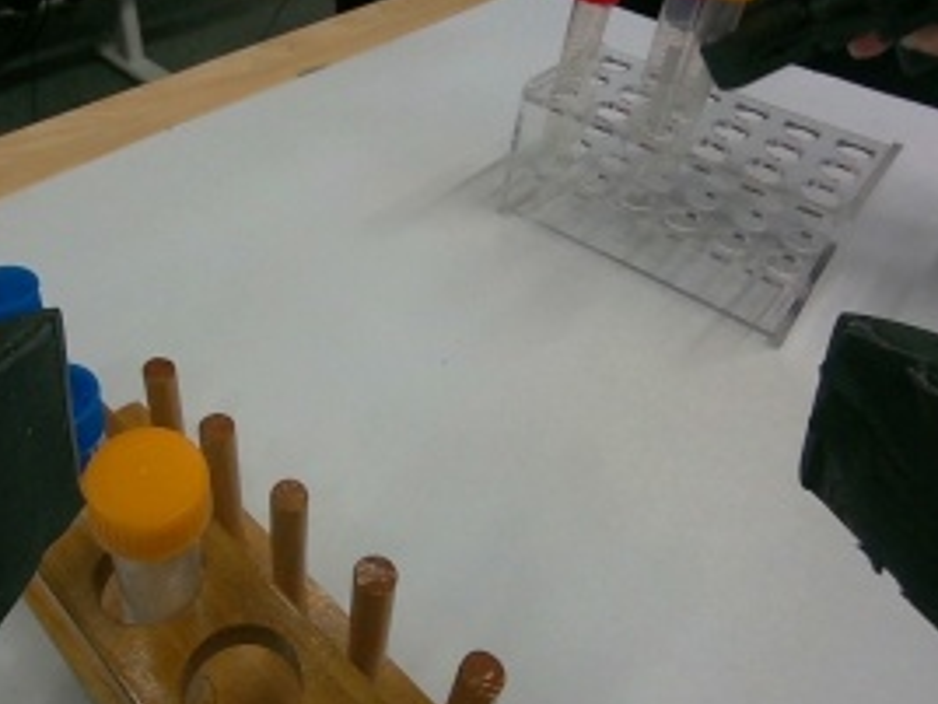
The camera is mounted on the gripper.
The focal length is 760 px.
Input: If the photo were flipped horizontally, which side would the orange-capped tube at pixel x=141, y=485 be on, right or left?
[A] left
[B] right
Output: [B] right
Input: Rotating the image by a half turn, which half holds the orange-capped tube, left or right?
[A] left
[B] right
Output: [B] right
